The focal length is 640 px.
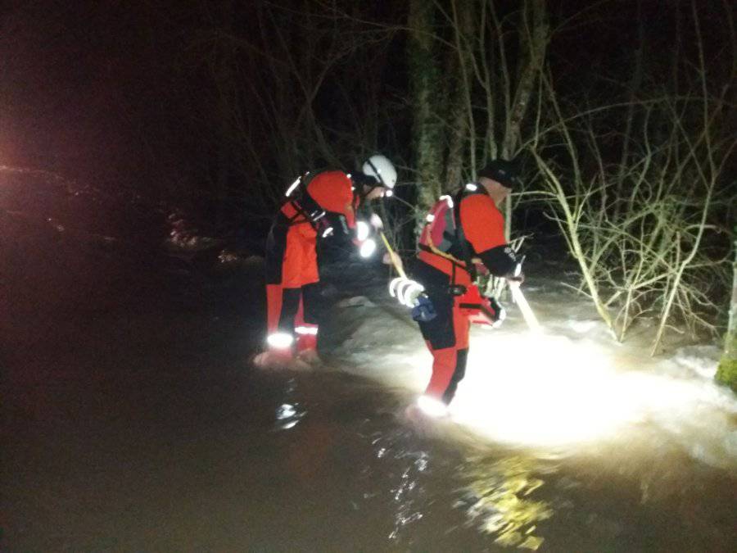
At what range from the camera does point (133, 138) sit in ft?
65.4

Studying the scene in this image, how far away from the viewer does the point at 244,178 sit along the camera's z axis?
1538 centimetres

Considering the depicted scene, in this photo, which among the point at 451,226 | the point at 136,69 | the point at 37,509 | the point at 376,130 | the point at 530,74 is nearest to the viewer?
the point at 37,509

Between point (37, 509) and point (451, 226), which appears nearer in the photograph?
point (37, 509)

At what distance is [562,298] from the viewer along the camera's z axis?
750 centimetres

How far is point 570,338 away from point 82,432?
163 inches

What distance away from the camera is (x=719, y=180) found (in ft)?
21.4

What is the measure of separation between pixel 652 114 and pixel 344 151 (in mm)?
5087

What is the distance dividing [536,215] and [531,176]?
15.3 ft

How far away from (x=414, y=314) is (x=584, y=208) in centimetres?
531

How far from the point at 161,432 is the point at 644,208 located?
4347mm

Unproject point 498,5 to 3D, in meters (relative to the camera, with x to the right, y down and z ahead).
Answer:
(1.81, -3.78, 8.96)

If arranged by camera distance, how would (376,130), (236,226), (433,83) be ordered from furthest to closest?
(236,226), (376,130), (433,83)

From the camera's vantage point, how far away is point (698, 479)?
338 cm

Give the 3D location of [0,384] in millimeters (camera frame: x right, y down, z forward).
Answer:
(-2859, 839, 4992)

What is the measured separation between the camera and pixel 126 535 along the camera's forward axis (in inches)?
122

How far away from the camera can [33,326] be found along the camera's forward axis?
6559 mm

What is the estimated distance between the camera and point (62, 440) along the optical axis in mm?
4031

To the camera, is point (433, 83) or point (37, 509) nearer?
point (37, 509)

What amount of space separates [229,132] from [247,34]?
195 cm

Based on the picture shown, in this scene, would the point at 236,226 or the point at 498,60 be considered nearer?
the point at 498,60

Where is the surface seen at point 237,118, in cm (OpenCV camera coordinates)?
(-261, -315, 1283)

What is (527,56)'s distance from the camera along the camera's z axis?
6.56 metres
